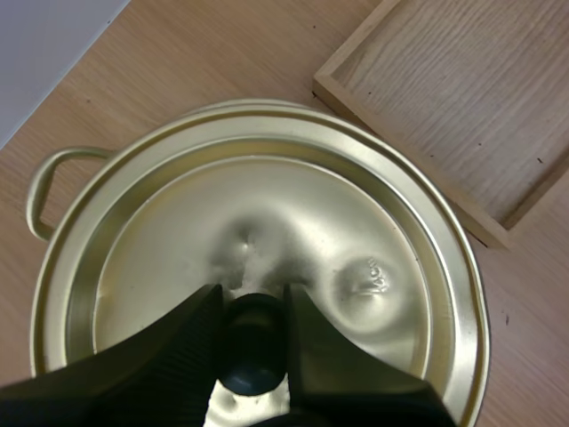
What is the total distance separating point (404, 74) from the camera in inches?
8.96

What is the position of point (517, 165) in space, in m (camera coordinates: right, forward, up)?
(0.146, 0.221, 0.031)

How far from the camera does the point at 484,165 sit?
222 mm

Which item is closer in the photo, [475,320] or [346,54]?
[475,320]

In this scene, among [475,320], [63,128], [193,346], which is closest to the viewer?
[193,346]

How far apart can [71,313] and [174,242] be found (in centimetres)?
4.8

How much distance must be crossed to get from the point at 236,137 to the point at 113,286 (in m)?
0.08

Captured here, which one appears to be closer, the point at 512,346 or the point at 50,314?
the point at 50,314

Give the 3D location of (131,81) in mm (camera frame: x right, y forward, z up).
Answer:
(-117, 250, 96)

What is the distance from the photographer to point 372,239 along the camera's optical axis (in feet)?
0.46

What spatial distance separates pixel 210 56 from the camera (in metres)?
0.25

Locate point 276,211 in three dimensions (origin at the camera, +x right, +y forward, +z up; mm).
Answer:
(-6, 140, 1)

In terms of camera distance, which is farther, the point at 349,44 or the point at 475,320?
the point at 349,44

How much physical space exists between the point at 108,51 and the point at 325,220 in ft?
0.73

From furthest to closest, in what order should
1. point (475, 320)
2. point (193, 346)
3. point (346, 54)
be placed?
1. point (346, 54)
2. point (475, 320)
3. point (193, 346)

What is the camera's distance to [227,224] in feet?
0.46

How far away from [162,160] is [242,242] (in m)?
0.04

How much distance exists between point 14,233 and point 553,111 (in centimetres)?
38.3

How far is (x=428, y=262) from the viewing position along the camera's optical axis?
135mm

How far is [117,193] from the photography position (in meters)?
0.13

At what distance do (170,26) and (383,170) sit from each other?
208 millimetres

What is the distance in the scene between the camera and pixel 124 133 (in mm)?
250

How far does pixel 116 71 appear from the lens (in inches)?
9.89
